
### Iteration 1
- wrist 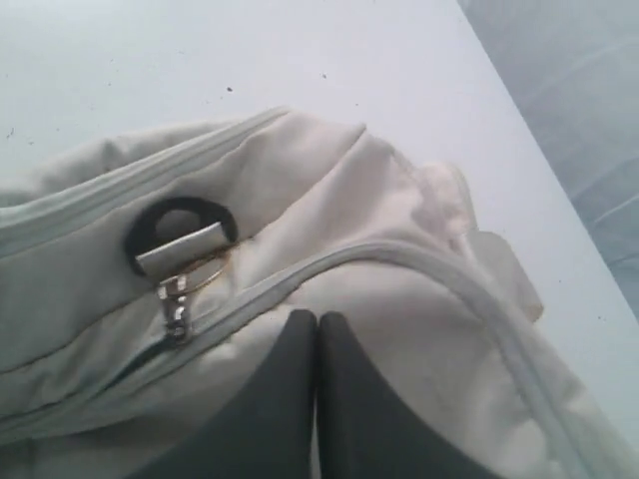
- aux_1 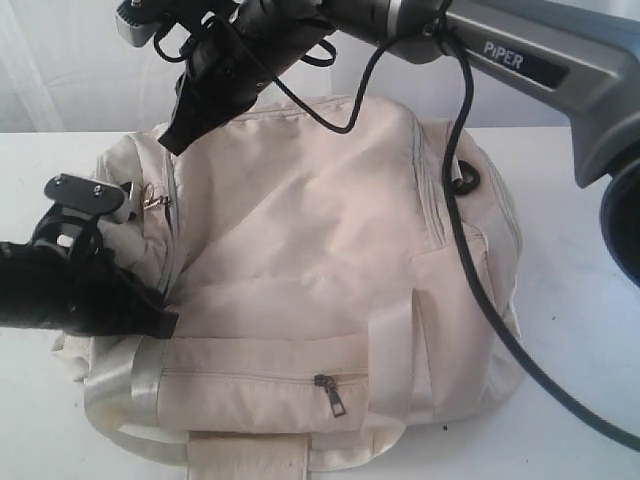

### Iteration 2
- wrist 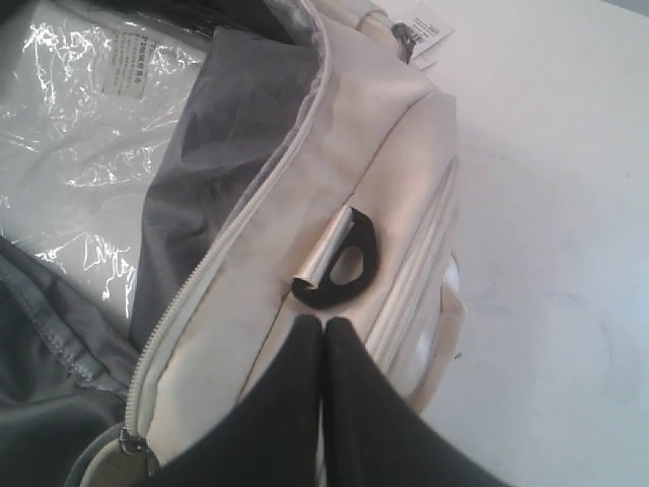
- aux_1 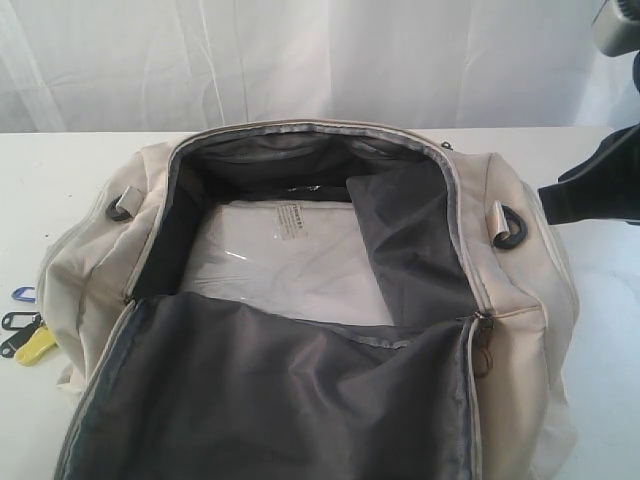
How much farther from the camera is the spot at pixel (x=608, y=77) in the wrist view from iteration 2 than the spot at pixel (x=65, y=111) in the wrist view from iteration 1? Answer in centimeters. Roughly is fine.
13 cm
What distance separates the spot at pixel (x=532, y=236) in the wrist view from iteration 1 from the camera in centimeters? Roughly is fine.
43 cm
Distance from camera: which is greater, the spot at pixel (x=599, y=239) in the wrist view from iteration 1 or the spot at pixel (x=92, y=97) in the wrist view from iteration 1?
the spot at pixel (x=599, y=239) in the wrist view from iteration 1
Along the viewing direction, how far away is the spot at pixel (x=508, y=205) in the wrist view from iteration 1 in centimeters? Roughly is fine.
44 cm
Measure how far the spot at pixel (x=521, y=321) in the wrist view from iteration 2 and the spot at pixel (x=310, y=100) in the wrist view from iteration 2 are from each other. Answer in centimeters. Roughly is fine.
26 cm
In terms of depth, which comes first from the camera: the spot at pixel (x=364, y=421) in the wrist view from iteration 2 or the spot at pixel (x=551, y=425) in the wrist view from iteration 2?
the spot at pixel (x=364, y=421) in the wrist view from iteration 2
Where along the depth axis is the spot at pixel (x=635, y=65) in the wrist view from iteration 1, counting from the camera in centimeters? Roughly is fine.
46 cm
